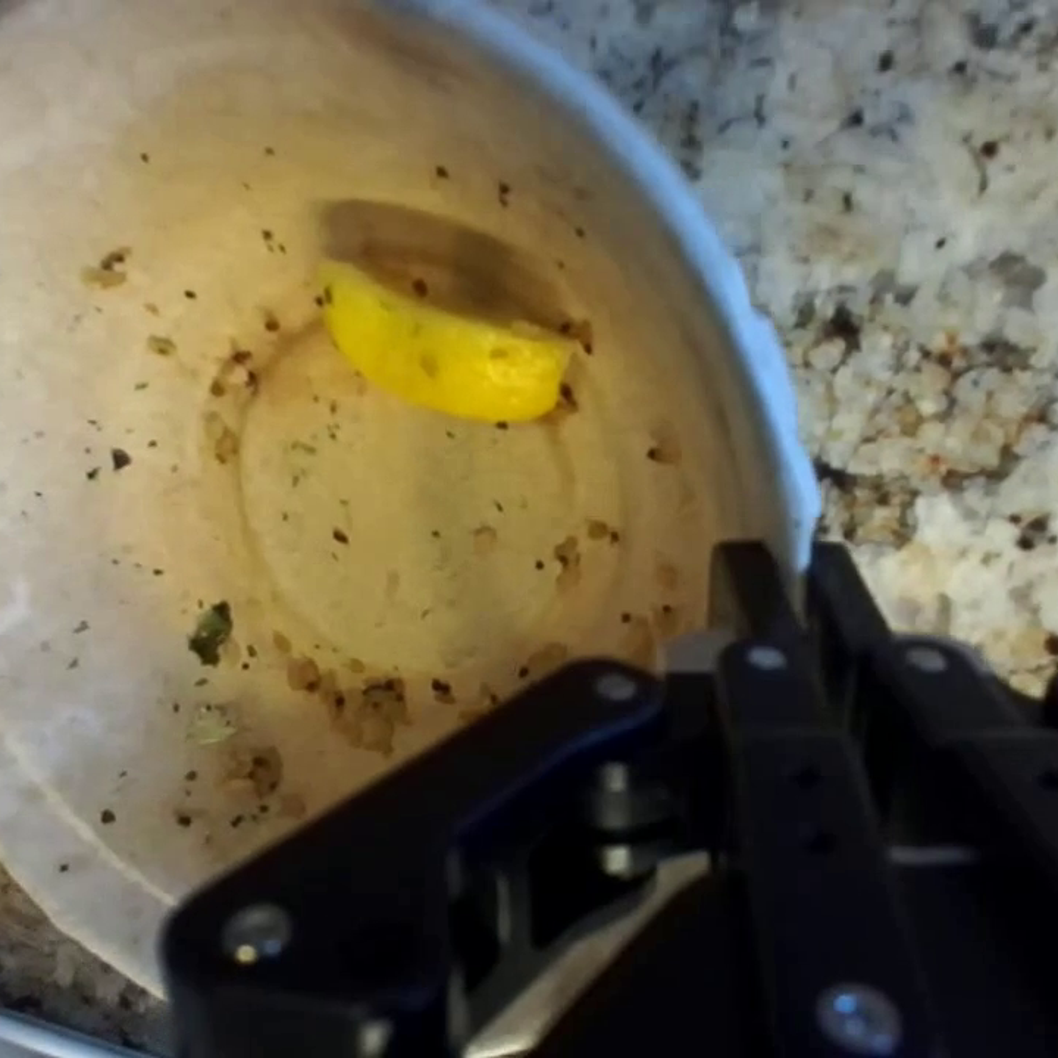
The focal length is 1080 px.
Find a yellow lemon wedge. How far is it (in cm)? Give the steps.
Position in the image: (447, 359)
Endpoints: (323, 314), (560, 394)
Size in the image = sqrt((560 - 323)^2 + (394 - 314)^2) = 250 px
Physical size: about 5.2 cm
Distance from the camera = focal length * physical size / size in the image = 1080 * 5.2 / 250 = 22.5 cm
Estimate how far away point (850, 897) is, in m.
0.08
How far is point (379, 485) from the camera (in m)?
0.25
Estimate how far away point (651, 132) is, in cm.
21.6
